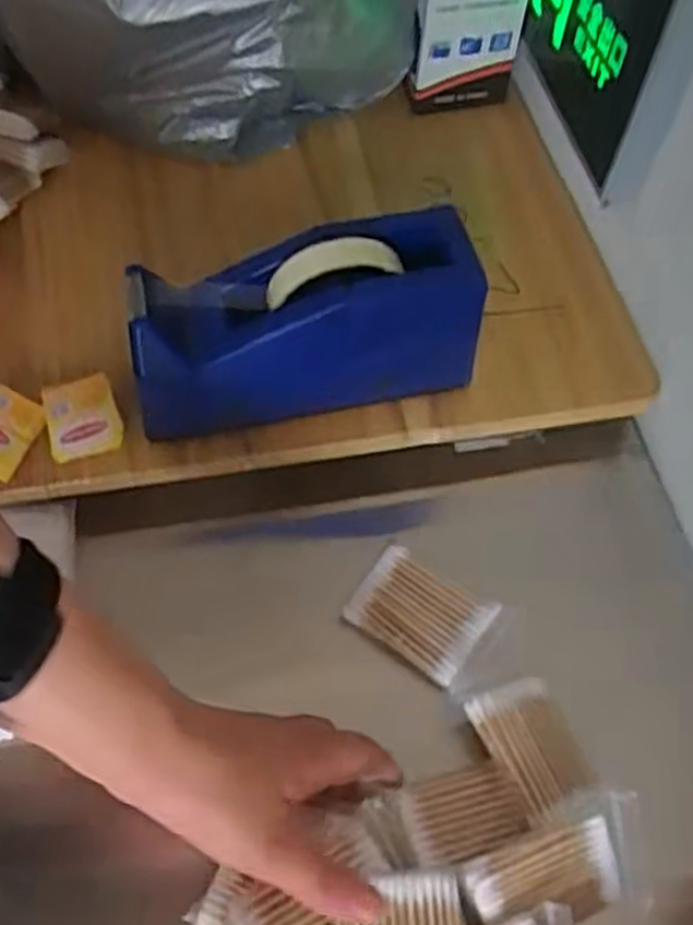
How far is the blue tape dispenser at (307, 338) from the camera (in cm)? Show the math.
Endpoints: (131, 355), (487, 288)
Actual span: about 20.9 cm
Span in the image = sqrt((487 - 131)^2 + (355 - 288)^2) = 362 px
Focal length: about 860 px
Distance = focal length * actual span / span in the image = 860 * 20.9 / 362 = 49.7 cm
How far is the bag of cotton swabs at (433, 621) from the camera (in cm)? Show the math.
Endpoints: (365, 578), (489, 657)
Actual span: about 8.4 cm
Span in the image = sqrt((489 - 365)^2 + (657 - 578)^2) = 147 px
Distance = focal length * actual span / span in the image = 860 * 8.4 / 147 = 49.1 cm
